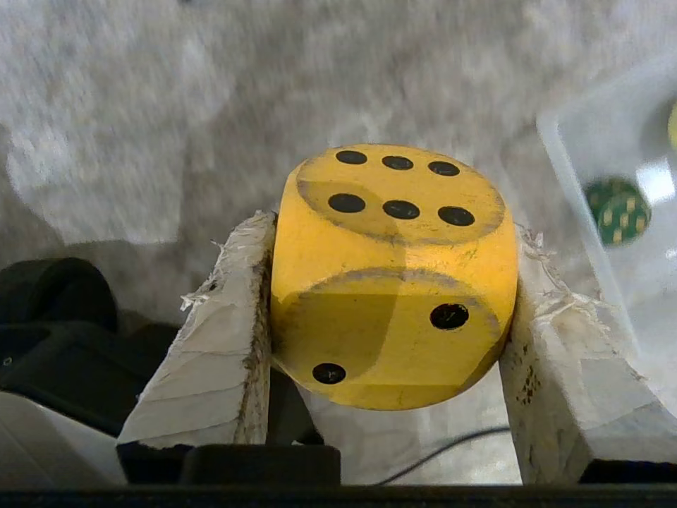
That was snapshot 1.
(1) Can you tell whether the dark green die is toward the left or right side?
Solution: right
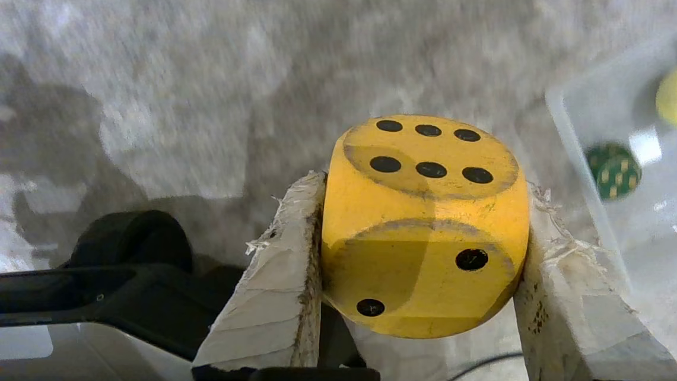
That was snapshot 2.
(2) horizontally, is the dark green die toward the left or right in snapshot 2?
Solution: right
